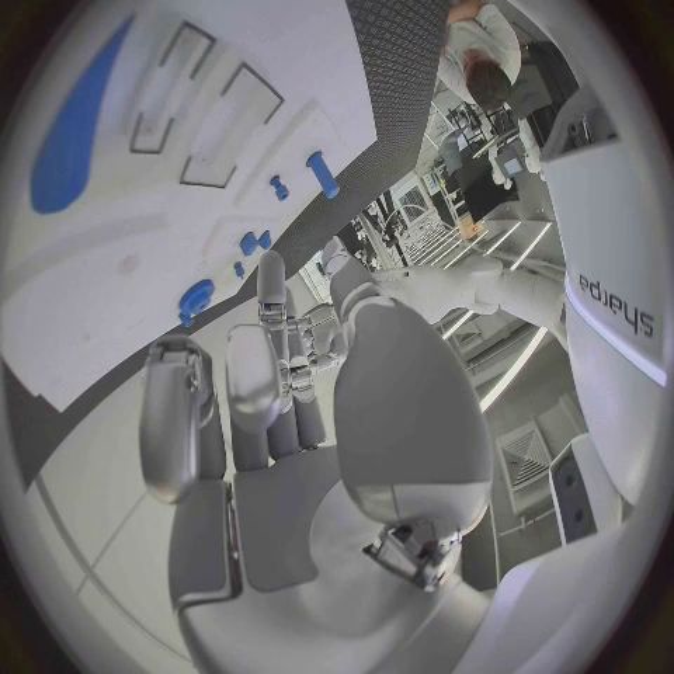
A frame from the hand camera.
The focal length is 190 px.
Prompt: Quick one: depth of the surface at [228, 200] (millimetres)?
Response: 145mm

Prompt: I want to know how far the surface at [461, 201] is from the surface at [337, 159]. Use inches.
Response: 153in

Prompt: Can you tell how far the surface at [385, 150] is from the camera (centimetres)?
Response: 28cm

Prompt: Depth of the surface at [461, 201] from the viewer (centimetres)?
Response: 266cm

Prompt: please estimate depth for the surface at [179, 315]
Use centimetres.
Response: 25cm

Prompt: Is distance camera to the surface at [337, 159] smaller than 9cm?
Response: No

